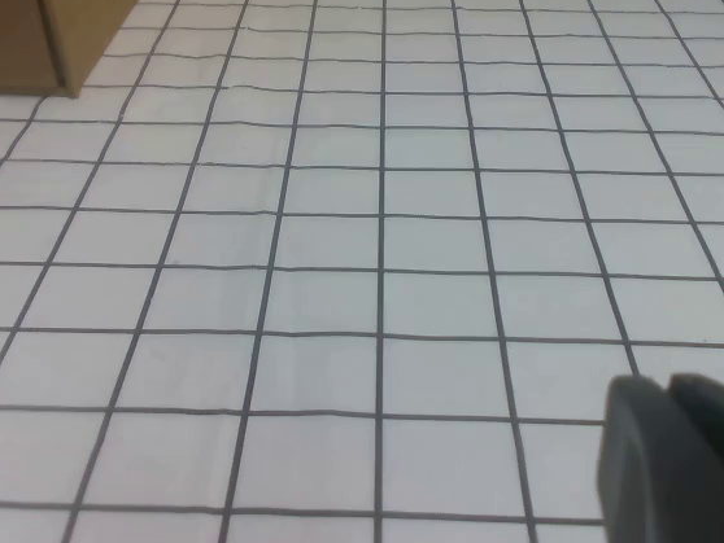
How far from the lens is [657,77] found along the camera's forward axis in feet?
1.52

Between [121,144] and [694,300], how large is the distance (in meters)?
0.28

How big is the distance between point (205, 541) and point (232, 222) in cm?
15.9

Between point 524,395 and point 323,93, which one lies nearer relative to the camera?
point 524,395

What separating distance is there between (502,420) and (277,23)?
341 mm

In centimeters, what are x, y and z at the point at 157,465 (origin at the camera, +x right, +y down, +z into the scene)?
(-6.8, 6.5, 26.1)

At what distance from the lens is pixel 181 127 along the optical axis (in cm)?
42.1

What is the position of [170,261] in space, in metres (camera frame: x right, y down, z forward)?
(-0.083, -0.004, 0.339)

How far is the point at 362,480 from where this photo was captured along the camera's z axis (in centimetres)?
25.7

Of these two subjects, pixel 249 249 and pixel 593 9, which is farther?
pixel 593 9

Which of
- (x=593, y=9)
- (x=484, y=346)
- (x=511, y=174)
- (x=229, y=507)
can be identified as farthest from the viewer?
(x=593, y=9)

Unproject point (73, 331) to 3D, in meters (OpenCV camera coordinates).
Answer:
(-0.113, 0.023, 0.308)

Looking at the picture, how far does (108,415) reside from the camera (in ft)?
0.91

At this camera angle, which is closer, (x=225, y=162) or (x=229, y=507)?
(x=229, y=507)

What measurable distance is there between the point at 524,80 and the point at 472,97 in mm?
38

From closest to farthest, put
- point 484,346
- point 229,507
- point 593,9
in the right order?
point 229,507, point 484,346, point 593,9

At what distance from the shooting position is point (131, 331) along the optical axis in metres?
0.31

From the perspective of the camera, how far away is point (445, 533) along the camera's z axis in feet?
0.80

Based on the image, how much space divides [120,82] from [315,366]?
25.1 centimetres

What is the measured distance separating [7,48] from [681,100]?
369 millimetres

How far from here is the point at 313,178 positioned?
0.39 m

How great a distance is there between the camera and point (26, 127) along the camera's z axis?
42.0cm

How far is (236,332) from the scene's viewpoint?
0.31 metres
